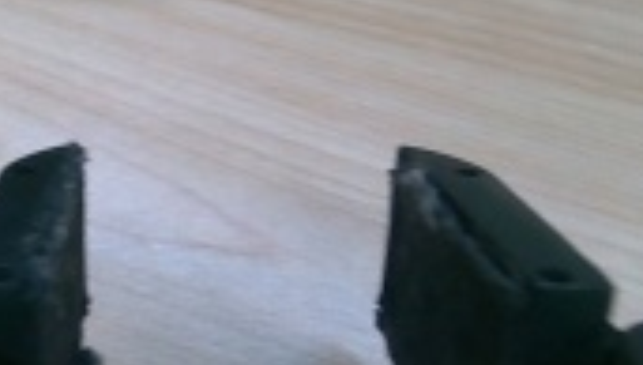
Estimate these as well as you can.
Depth to the point at (47,129), please. -> 5.4in
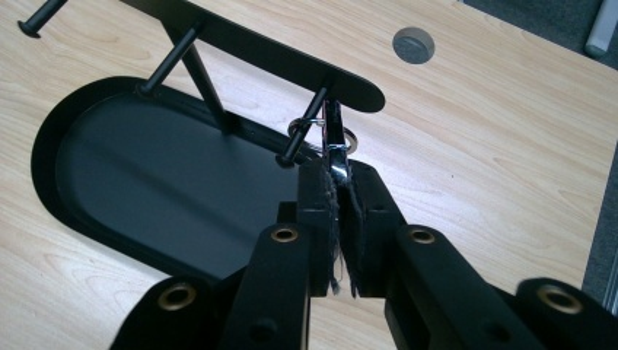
Depth to the thin metal key at (335,150), please. -> 3.8in
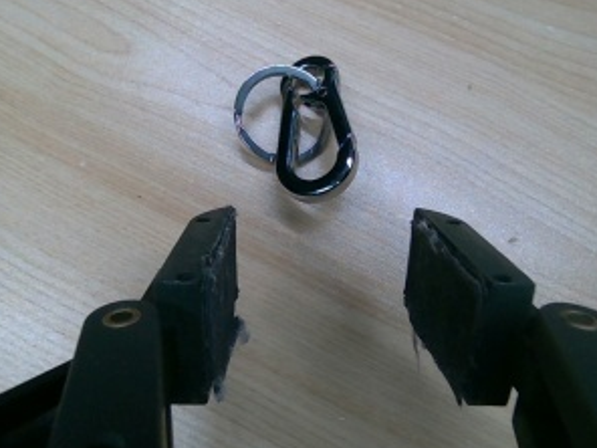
Depth to the point at (279,442), please. -> 4.5in
